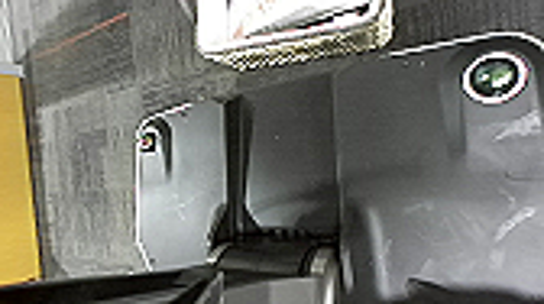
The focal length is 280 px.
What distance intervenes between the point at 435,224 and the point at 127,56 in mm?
1014

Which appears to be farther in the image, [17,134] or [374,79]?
[17,134]

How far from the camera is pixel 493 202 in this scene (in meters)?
0.298

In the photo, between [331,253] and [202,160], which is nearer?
[331,253]

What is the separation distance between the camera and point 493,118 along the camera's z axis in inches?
11.81

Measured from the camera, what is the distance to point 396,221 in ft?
1.124

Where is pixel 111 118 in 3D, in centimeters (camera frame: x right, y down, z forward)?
(-55.3, -13.3, 102.4)

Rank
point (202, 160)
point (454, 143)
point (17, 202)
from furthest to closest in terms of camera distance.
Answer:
point (17, 202)
point (202, 160)
point (454, 143)

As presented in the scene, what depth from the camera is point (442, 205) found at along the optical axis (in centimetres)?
32.1

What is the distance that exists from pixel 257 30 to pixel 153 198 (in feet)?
1.356

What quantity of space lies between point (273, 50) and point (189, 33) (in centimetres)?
38.5

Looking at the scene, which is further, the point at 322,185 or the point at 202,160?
the point at 202,160

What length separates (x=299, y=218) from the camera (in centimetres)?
43.1

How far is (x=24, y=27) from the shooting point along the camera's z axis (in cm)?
125.7

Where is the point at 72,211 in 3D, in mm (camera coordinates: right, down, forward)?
(-796, 239, 1172)

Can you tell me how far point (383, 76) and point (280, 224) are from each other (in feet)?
0.859

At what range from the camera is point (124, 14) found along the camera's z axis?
0.959 meters

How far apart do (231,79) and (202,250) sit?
18.89 inches

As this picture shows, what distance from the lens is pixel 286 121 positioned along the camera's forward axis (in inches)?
18.47

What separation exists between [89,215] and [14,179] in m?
0.445

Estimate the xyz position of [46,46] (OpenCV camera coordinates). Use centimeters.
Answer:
(-91.6, -45.6, 118.5)

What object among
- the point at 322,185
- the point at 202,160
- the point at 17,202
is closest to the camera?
the point at 322,185

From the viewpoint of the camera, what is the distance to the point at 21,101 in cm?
127.9
